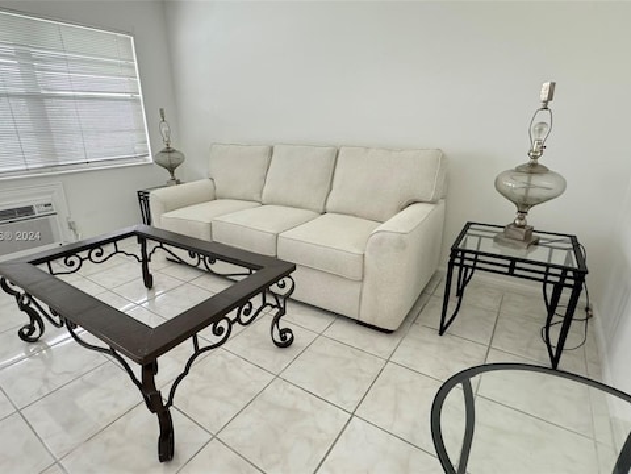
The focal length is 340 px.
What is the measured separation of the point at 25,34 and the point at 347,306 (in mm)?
2925

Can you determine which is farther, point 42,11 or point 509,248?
point 42,11

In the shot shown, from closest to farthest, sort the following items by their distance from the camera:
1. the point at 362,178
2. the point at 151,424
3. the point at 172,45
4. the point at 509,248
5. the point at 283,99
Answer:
the point at 151,424 < the point at 509,248 < the point at 362,178 < the point at 283,99 < the point at 172,45

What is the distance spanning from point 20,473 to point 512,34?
9.25 ft

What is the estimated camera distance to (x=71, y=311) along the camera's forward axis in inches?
43.1

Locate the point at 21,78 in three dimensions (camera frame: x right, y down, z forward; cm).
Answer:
(-213, -115, 232)

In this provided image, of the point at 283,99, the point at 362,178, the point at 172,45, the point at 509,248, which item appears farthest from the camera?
the point at 172,45

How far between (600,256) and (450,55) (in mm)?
1401

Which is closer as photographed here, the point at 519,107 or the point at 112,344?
the point at 112,344

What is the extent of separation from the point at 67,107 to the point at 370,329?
2.86m

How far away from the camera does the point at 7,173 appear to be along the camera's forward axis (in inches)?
92.3

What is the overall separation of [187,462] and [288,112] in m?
2.37

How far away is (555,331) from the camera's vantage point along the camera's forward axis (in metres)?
1.85

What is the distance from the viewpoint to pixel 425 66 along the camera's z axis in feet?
6.94

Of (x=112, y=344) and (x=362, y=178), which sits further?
(x=362, y=178)

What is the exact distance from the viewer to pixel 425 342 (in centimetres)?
171

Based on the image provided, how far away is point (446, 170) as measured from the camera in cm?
206

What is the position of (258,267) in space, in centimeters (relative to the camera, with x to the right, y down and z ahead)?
(-26, 14, 148)

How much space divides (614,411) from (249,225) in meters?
1.71

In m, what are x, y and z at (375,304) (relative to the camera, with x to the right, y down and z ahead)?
(0.29, 0.33, 1.70)

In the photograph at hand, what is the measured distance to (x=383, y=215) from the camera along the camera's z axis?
6.97ft

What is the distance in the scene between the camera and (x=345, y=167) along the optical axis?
2300mm

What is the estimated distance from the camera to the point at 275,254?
1951 millimetres
